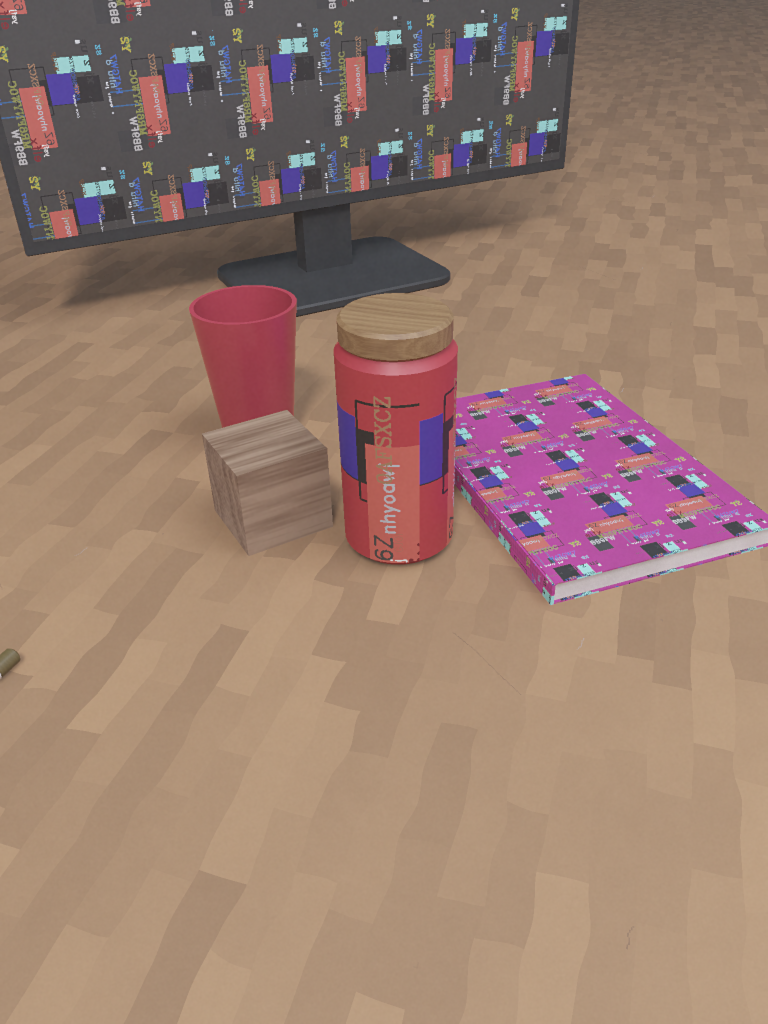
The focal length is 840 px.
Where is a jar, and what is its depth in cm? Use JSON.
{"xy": [397, 425], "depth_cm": 44.0}
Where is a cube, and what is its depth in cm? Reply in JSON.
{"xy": [269, 481], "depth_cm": 49.2}
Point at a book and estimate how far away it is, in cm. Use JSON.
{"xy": [592, 489], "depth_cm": 53.5}
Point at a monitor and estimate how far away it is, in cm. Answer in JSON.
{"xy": [274, 121], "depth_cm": 80.1}
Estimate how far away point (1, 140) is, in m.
0.70
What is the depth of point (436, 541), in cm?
49.3
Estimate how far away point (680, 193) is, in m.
1.17
